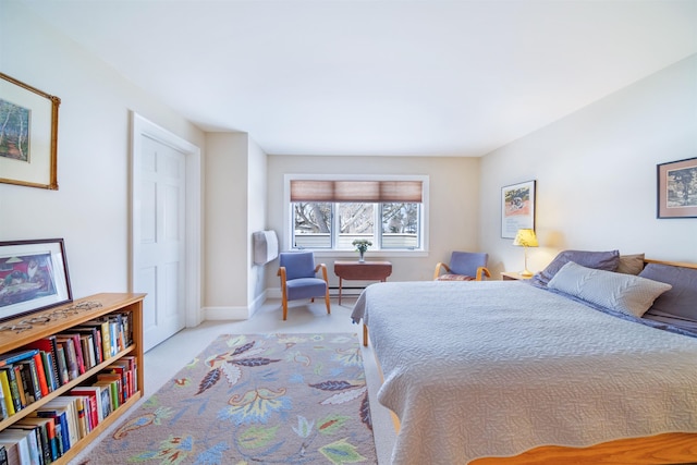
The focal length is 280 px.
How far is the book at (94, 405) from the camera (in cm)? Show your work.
Opposite edges: (76, 387), (100, 421)
Actual span: about 22.4 cm
Span in pixels = sqrt((100 - 76)^2 + (421 - 387)^2) = 42 px
Depth = focal length * actual span / span in pixels = 280 * 22.4 / 42 = 149.3 cm
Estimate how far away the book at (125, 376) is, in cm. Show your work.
Opposite edges: (123, 358), (123, 399)
Actual span: about 25.4 cm
Span in pixels = 399 - 358 = 41 px
Depth = focal length * actual span / span in pixels = 280 * 25.4 / 41 = 173.5 cm
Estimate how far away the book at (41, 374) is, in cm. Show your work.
Opposite edges: (37, 353), (45, 395)
Actual span: about 19.0 cm
Span in pixels = sqrt((45 - 37)^2 + (395 - 353)^2) = 43 px
Depth = focal length * actual span / span in pixels = 280 * 19.0 / 43 = 123.7 cm
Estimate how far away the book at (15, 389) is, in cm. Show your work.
Opposite edges: (11, 365), (21, 408)
Actual span: about 18.1 cm
Span in pixels = sqrt((21 - 11)^2 + (408 - 365)^2) = 44 px
Depth = focal length * actual span / span in pixels = 280 * 18.1 / 44 = 115.2 cm
